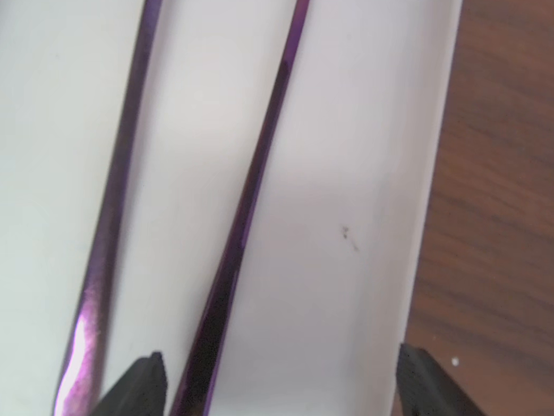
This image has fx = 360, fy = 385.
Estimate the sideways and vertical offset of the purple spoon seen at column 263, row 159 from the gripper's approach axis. 3 millimetres to the left and 39 millimetres up
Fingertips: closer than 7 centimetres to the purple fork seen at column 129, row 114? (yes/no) no
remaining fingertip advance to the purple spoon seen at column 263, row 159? 44 millimetres
